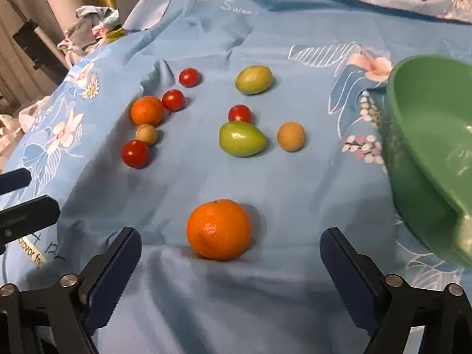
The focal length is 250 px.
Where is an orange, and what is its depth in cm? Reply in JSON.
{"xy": [219, 229], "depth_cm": 15.3}
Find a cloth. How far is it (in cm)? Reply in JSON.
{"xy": [232, 327], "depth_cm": 13.3}
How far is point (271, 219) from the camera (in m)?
0.187
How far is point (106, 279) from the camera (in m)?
0.072
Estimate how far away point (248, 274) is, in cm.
14.0
